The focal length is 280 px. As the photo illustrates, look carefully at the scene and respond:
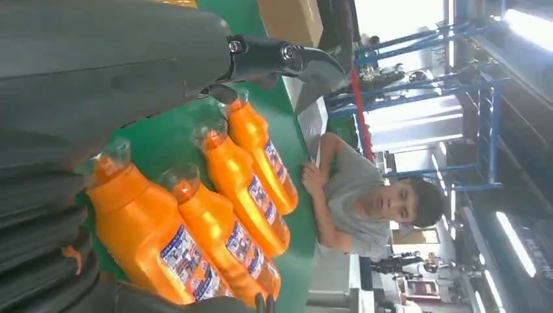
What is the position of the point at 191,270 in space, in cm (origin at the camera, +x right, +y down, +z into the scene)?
(-8.1, 11.0, 27.6)

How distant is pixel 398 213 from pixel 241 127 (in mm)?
648

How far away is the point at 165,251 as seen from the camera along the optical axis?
0.835 ft

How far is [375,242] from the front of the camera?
1.045m

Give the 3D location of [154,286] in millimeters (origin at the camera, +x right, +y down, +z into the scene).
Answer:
(-106, 114, 249)

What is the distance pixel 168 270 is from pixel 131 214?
6.2cm

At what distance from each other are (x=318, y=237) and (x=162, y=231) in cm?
79.5

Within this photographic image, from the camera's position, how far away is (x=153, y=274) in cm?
24.6

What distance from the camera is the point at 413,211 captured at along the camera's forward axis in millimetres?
867

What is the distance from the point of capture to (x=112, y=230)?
0.236 meters

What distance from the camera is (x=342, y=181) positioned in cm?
107.1

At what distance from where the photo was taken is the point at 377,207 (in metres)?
0.933

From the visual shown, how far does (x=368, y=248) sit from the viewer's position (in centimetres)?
103.9

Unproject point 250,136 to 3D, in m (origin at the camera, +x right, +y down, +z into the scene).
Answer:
(-0.040, -0.038, 0.495)

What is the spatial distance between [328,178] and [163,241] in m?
0.936

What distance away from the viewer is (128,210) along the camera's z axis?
0.238 m
